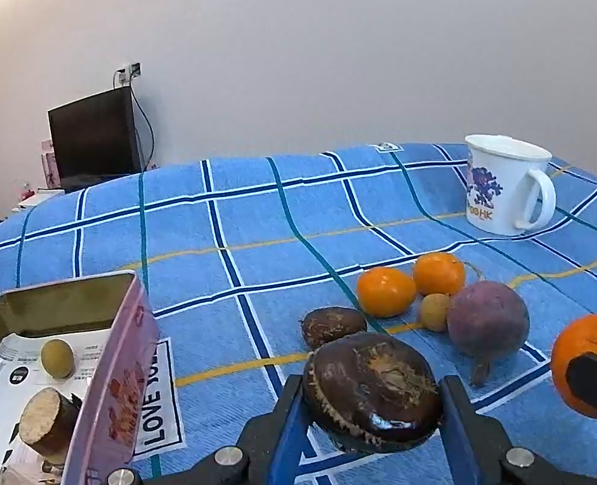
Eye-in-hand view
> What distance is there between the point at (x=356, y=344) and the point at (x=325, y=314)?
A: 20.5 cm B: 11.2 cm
B
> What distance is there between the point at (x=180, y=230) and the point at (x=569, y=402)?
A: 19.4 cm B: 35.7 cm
B
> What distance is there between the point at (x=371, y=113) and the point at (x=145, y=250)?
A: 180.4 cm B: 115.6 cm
B
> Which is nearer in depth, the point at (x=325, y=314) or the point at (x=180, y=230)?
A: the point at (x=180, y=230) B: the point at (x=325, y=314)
B
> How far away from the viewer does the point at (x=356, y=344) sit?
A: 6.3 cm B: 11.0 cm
B
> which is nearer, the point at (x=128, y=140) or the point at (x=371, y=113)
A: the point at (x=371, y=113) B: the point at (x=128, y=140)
A
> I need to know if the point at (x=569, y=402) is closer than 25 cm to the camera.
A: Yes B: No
A
